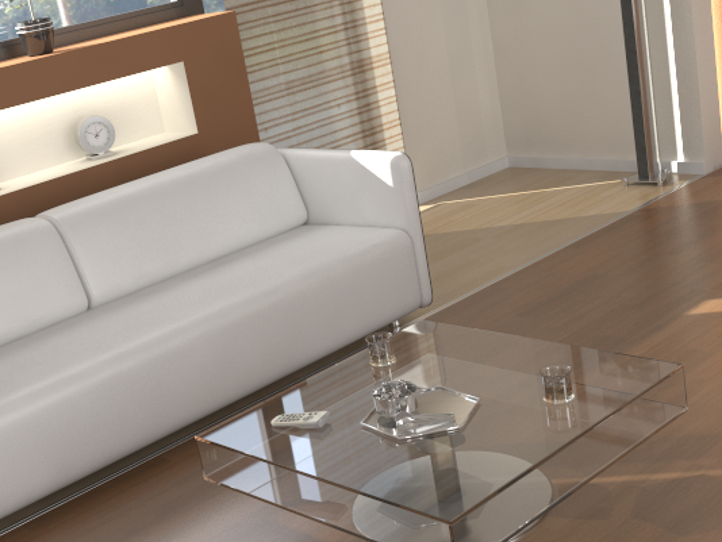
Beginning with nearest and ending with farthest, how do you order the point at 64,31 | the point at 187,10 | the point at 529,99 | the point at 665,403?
the point at 665,403
the point at 64,31
the point at 187,10
the point at 529,99

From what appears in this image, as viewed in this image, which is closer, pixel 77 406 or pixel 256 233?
pixel 77 406

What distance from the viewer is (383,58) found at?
19.8ft

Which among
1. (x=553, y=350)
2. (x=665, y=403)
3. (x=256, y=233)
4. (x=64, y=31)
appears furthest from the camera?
(x=64, y=31)

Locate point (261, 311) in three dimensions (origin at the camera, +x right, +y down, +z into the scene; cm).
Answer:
(-33, 13, 397)

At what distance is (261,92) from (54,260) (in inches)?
68.1

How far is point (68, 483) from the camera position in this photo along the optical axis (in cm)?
353

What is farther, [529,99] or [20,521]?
[529,99]

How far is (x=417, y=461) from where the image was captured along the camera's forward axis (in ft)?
9.16

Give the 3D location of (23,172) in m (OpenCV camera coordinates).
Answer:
(-1.39, -0.41, 4.90)

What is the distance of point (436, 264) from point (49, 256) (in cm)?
183

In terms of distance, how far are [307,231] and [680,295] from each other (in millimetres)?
1419

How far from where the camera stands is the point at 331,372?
3417 mm

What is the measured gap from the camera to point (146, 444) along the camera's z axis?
372cm

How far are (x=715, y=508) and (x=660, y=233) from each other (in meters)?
2.35

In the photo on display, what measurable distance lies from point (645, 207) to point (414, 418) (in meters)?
2.91

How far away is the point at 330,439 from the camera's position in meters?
2.98

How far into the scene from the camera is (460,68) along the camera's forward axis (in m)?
6.47

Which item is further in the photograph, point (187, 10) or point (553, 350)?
point (187, 10)

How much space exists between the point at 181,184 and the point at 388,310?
3.00 ft

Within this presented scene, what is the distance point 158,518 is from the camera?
11.1ft

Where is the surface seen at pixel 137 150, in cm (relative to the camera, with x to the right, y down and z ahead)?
(-94, -51, 502)

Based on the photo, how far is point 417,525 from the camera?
2.75 metres
